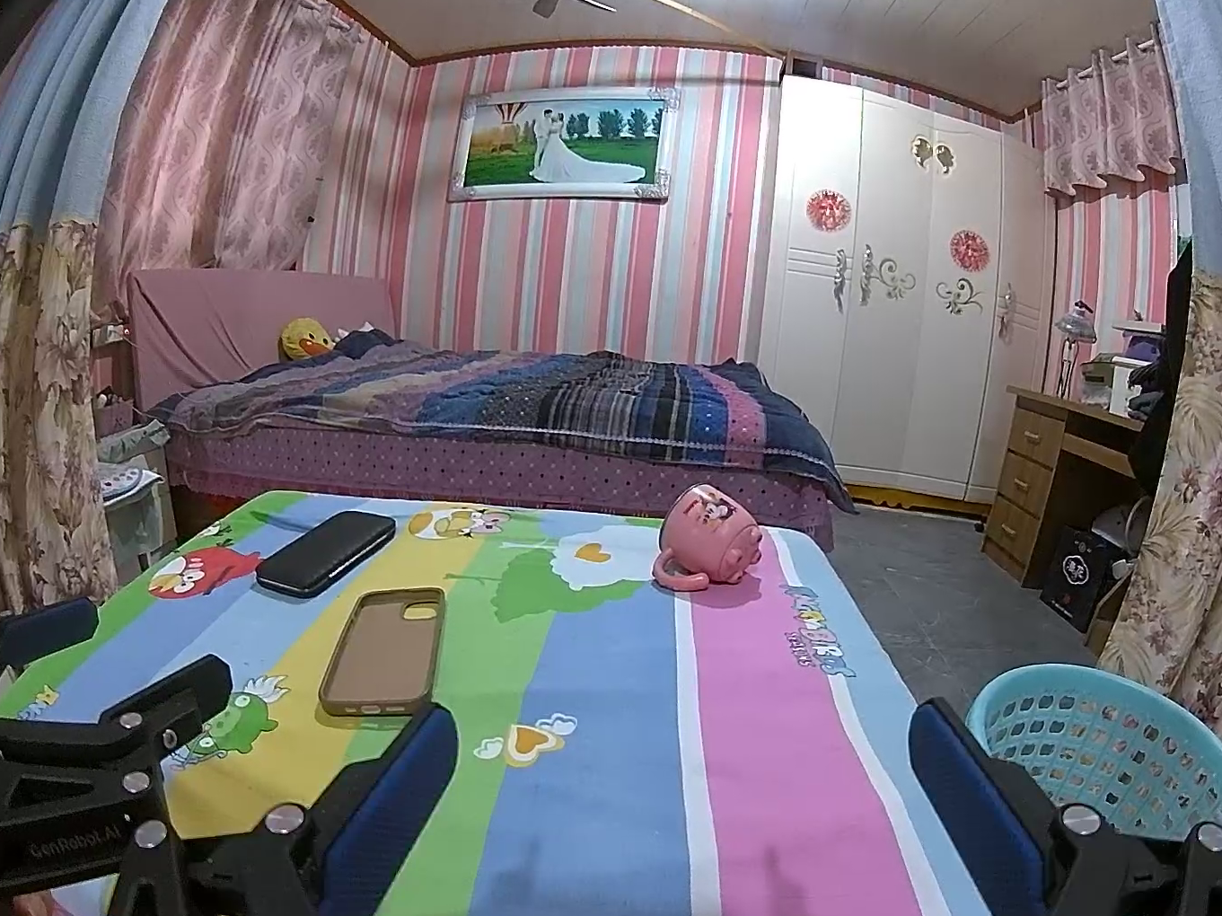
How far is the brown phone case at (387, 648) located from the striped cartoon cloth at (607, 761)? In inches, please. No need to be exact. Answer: 7 inches.
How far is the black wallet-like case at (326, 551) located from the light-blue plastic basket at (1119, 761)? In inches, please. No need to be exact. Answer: 29 inches.
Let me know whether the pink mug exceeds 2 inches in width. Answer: Yes.
